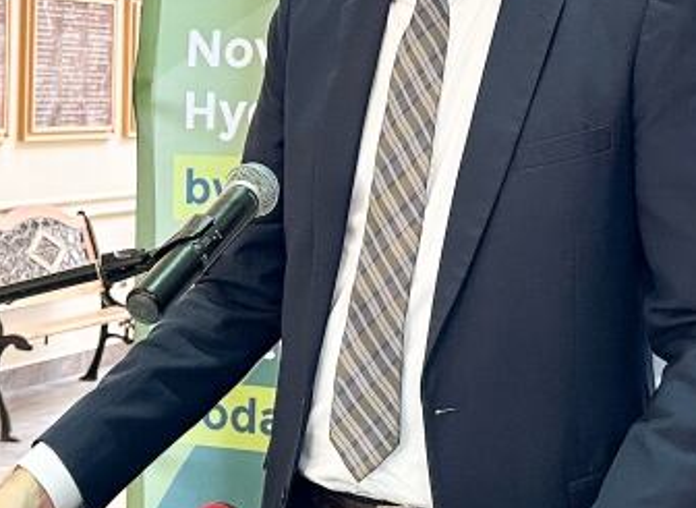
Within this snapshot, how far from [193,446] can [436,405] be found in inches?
75.2

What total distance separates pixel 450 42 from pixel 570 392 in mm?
398

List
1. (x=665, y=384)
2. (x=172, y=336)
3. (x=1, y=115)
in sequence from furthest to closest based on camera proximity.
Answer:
(x=1, y=115) → (x=172, y=336) → (x=665, y=384)

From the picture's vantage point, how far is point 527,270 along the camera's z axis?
1.61m

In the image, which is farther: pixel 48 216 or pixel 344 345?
pixel 48 216

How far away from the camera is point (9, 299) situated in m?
1.61

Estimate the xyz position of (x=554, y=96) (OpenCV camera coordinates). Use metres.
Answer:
(0.20, -0.16, 1.64)

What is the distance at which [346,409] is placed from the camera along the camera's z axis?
170cm

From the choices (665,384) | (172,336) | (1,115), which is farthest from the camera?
(1,115)

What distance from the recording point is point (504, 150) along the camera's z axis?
1.64 m

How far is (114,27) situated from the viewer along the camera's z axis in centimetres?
931

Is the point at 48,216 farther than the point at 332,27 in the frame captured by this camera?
Yes

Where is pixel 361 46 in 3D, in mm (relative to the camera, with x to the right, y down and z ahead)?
(15, -226, 1801)

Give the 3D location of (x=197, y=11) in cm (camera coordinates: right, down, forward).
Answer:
(-31, -51, 344)

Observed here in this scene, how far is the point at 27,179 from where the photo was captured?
859 centimetres

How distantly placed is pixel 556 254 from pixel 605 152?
110 mm

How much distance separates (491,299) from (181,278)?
36 centimetres

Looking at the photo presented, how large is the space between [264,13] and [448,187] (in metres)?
1.76

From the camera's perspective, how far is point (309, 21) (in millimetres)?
1885

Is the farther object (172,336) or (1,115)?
(1,115)

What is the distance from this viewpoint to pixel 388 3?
5.95 ft

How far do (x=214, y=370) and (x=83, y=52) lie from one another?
742 centimetres

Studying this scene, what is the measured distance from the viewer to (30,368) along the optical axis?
8538 mm
